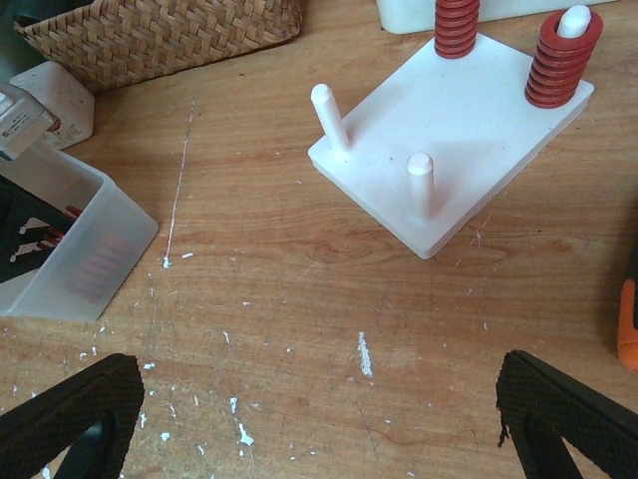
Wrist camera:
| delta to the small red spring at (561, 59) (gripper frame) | 5.4 inches to the right / 2.5 inches up / 6.9 inches forward |
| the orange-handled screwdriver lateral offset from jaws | 5.8 inches to the right |
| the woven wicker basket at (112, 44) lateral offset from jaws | 7.8 inches to the left |
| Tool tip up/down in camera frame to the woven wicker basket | Up |
